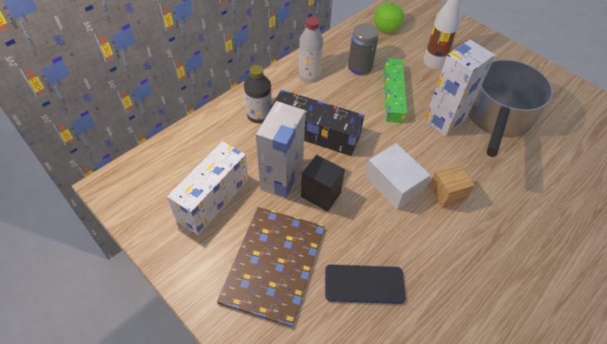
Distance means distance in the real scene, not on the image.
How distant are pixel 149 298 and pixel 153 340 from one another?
0.504ft

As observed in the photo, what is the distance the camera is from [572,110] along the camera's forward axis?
1173 millimetres

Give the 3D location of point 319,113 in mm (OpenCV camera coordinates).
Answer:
(36, -131, 1044)

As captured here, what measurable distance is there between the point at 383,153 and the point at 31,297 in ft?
4.71

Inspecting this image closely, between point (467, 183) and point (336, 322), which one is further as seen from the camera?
point (467, 183)

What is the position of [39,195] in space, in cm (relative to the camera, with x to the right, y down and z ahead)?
(-110.4, 9.7, 194.9)

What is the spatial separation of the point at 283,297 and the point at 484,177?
528mm

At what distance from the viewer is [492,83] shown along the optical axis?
3.906 feet

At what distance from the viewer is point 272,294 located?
2.808 ft

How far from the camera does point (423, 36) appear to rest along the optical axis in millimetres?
1328

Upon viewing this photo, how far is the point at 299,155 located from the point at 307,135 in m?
0.11

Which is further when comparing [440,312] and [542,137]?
[542,137]

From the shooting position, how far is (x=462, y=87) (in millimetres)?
987

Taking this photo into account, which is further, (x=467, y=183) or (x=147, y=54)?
(x=147, y=54)

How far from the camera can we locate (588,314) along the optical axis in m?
0.86

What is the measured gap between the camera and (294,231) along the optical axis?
93.4 centimetres

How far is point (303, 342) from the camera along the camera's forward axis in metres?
0.82
